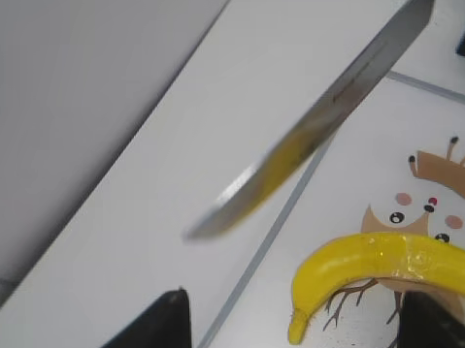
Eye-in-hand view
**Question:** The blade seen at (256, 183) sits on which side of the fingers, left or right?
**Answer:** left

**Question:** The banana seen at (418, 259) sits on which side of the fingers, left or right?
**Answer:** right

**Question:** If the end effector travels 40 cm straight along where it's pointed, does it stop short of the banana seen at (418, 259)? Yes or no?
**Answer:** no

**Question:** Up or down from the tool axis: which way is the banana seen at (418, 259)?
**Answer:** down

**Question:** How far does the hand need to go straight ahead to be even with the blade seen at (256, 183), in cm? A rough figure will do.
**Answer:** 32

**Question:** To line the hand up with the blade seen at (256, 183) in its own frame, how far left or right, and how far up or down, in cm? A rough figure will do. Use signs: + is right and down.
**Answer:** -3, 7

